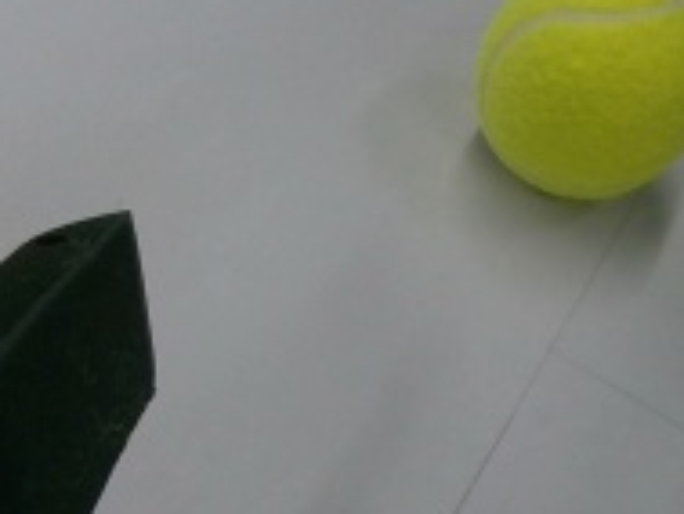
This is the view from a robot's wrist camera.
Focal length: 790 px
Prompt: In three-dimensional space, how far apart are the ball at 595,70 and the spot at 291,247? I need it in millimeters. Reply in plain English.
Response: Somewhere around 92 mm.

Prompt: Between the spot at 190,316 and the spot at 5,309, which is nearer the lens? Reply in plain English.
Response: I'd say the spot at 5,309.

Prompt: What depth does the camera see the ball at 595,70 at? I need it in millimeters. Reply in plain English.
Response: It's roughly 197 mm from the lens.

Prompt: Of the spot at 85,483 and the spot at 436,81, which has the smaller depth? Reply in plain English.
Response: The spot at 85,483 is in front.

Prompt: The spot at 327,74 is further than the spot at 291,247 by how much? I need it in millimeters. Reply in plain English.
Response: Around 44 mm, I think.

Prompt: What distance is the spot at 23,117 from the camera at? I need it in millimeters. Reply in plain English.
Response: 239 mm or so.

